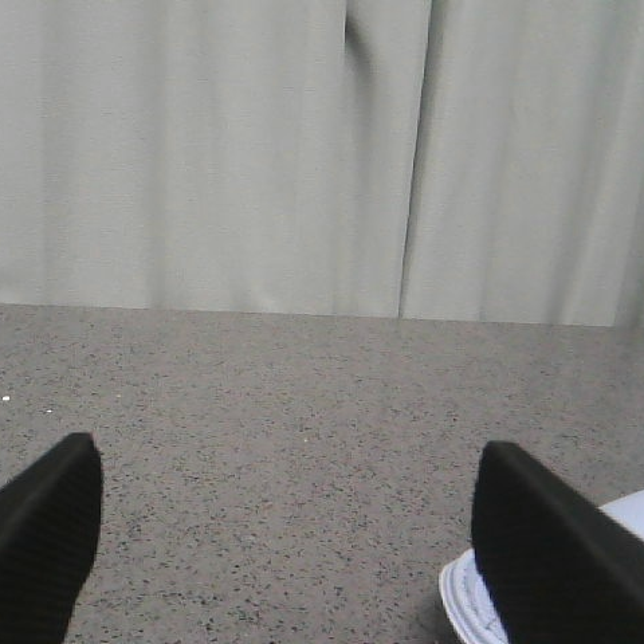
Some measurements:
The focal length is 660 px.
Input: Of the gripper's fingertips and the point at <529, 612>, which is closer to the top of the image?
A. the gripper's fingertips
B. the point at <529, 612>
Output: A
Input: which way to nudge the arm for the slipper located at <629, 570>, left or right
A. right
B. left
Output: A
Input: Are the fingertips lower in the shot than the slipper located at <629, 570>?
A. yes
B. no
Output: B
